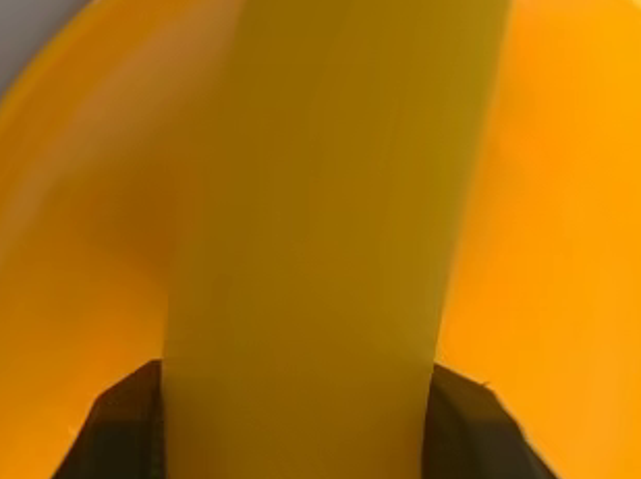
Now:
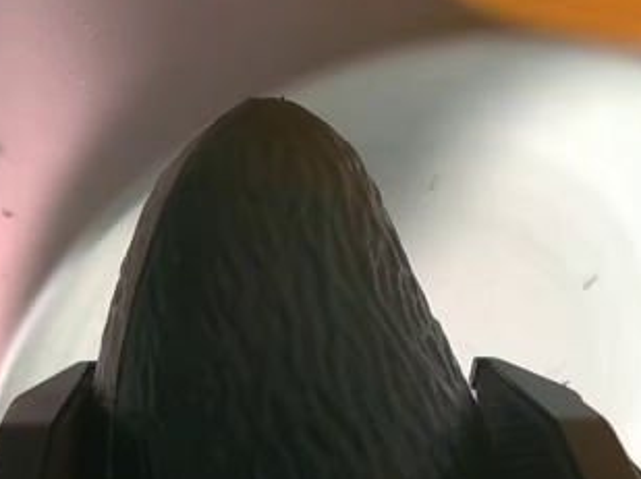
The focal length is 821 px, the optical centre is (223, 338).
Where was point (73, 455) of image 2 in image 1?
on the gripper
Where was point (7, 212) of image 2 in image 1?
out of view
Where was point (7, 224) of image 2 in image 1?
out of view
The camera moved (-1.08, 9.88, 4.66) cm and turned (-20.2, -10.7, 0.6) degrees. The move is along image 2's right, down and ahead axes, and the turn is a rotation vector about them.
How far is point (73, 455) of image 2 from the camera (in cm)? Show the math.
In image 1: it moves with the camera, so can't triangulate
Depth by eye ≈ 9.8 cm
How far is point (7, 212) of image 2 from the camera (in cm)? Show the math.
In image 1: out of view, so can't triangulate
Depth by eye ≈ 16.0 cm
